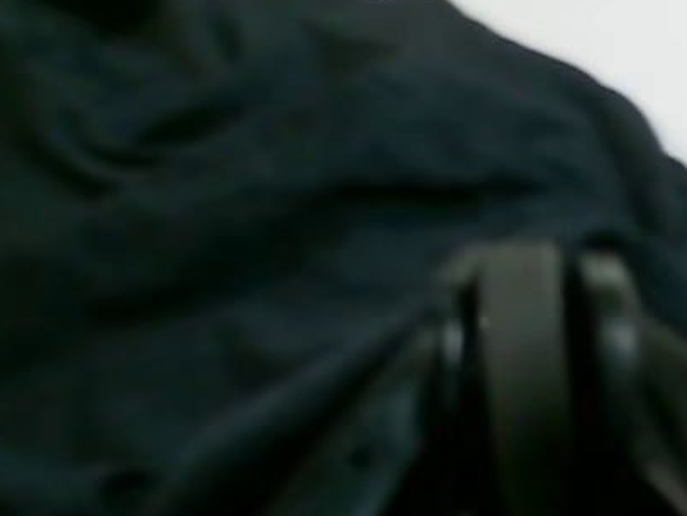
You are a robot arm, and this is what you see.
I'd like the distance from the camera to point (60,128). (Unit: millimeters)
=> Maybe 319 millimeters.
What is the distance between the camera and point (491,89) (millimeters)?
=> Close to 277 millimeters.
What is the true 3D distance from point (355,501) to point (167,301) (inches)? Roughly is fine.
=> Looks like 8 inches.
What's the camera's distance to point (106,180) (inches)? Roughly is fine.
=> That's 12 inches.
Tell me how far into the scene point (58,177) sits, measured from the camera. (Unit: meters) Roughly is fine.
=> Its depth is about 0.31 meters.
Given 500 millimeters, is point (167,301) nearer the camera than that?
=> Yes
